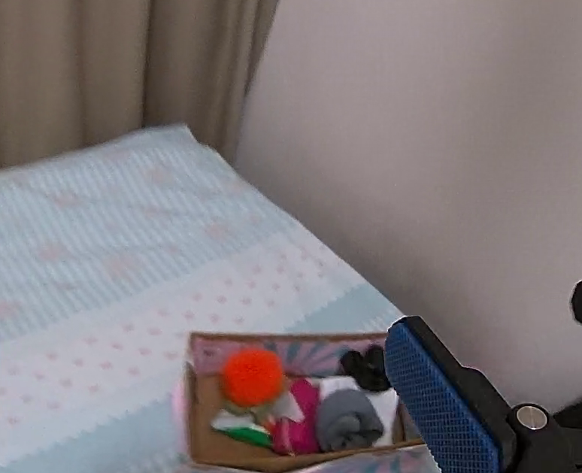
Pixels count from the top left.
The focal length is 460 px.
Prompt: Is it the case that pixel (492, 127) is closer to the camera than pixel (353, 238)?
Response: yes

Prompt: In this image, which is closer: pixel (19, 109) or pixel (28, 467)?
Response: pixel (28, 467)

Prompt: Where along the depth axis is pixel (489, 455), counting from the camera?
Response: 2.8 inches

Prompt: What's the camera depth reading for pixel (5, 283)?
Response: 25.3 inches

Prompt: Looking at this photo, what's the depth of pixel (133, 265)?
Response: 29.3 inches

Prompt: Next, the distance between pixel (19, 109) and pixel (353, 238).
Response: 30.1 inches

